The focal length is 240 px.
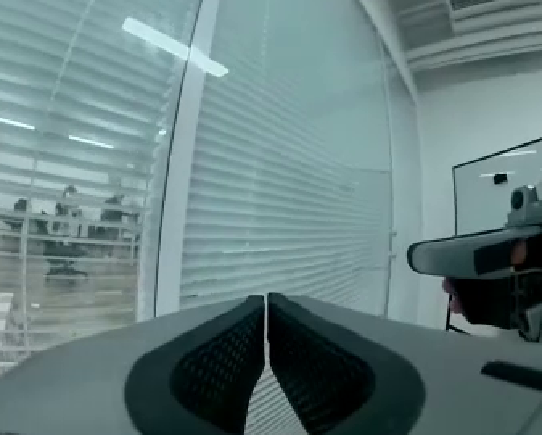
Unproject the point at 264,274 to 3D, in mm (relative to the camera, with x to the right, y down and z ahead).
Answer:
(-12, 116, 495)

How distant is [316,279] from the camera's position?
2.118ft

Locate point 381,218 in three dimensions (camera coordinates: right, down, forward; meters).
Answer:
(0.491, 0.013, 1.040)

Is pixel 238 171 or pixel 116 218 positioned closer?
pixel 116 218

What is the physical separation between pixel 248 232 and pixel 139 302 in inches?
8.75

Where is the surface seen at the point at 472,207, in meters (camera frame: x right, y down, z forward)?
(1.553, -0.027, 1.605)

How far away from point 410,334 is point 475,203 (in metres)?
2.127

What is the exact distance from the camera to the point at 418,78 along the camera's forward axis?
2.143m

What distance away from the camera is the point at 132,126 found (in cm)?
27.6

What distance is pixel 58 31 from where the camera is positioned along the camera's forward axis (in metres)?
0.177

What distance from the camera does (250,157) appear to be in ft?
1.467

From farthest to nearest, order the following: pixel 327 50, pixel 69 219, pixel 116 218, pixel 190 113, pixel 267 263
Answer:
1. pixel 327 50
2. pixel 267 263
3. pixel 190 113
4. pixel 116 218
5. pixel 69 219

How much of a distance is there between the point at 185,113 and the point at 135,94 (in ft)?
0.253

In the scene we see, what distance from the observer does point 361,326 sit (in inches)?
3.27

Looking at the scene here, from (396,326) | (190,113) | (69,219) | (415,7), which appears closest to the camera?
(396,326)

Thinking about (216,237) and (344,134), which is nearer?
(216,237)

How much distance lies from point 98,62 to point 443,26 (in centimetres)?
296.3

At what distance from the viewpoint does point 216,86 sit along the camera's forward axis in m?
0.372

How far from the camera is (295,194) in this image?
560 millimetres

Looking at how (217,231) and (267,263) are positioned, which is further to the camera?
(267,263)

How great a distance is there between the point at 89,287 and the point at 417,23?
3009 mm

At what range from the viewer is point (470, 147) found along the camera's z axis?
6.129 feet

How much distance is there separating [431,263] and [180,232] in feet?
0.976
